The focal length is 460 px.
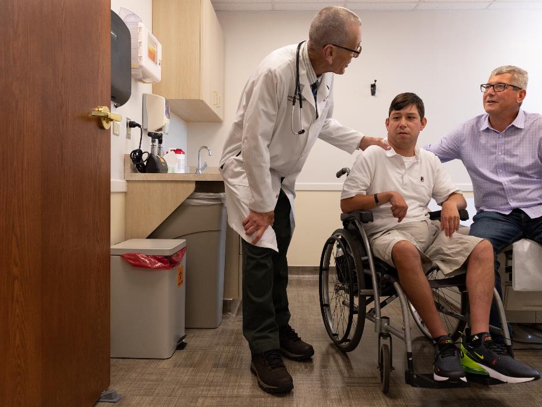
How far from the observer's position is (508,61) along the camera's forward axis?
3833 millimetres

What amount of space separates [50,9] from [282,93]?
0.75 meters

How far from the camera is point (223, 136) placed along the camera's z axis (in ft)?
12.8

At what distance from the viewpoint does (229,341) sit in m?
2.12

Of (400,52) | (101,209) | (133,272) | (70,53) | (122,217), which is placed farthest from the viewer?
(400,52)

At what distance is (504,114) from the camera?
85.4 inches

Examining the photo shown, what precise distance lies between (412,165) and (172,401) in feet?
4.30

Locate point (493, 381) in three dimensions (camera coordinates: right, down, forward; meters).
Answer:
(0.69, 0.55, 1.41)

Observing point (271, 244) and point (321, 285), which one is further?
point (321, 285)

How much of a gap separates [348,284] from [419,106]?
2.63 feet

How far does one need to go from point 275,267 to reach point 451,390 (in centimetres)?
80

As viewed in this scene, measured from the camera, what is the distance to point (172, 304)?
1.93m

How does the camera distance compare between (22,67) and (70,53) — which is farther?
(70,53)

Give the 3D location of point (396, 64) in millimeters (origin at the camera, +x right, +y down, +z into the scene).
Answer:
(1056, -1169, 3823)

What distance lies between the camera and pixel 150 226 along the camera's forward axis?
7.43 feet

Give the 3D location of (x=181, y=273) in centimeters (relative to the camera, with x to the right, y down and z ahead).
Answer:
(-40, 31, 207)

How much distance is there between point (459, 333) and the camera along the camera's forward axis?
178cm

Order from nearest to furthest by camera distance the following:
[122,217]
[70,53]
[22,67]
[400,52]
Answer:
[22,67] < [70,53] < [122,217] < [400,52]

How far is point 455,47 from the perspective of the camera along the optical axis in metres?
3.82

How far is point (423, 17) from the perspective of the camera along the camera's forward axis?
3.81 meters

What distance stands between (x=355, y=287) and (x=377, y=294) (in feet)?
0.66

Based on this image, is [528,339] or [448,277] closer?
[448,277]

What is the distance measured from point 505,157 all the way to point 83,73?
6.15 feet
